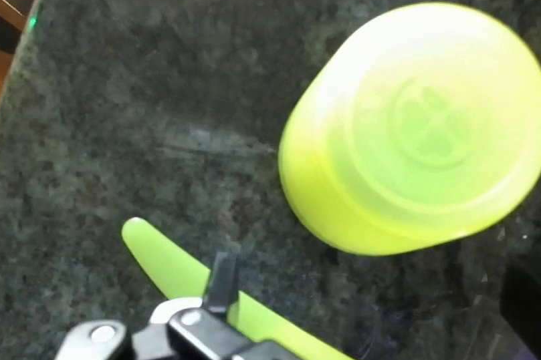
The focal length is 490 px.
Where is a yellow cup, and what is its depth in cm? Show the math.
Pixel: (417, 135)
Edge pixels: (382, 15), (444, 241)
Apparent span = √((444 - 382)² + (241 - 15)²) = 234 px
Real span ≈ 5.6 cm
Distance from the camera = focal length · real span / apparent span = 490 · 5.6 / 234 = 11.7 cm
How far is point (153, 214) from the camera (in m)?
0.20
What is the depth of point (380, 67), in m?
0.11
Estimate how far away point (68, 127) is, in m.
0.20
